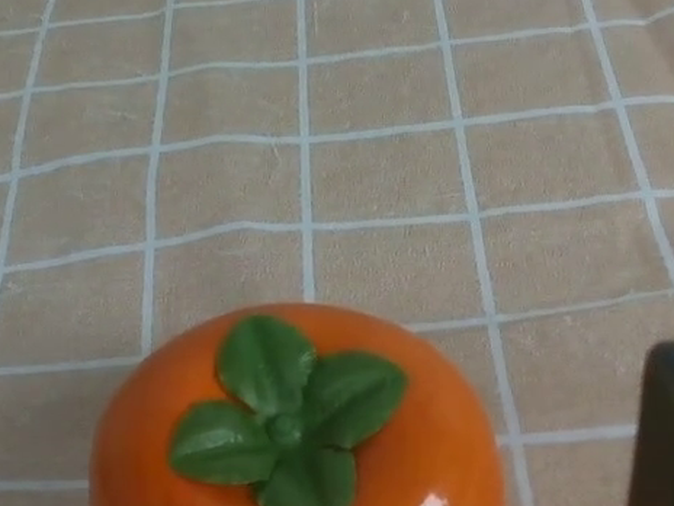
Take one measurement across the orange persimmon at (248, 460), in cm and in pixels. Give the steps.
True size ≈ 8.8 cm
Opposite edges: (92, 460), (498, 460)
Size in the image = 498 - 92 = 406 px
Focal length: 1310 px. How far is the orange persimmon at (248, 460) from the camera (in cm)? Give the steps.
Depth = focal length × true size / size in the image = 1310 × 8.8 / 406 = 28.4 cm
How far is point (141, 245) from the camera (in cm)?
41.0
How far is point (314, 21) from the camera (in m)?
0.478
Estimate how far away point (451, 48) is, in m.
0.452
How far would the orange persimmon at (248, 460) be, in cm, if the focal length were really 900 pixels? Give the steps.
Depth = focal length × true size / size in the image = 900 × 8.8 / 406 = 19.5 cm
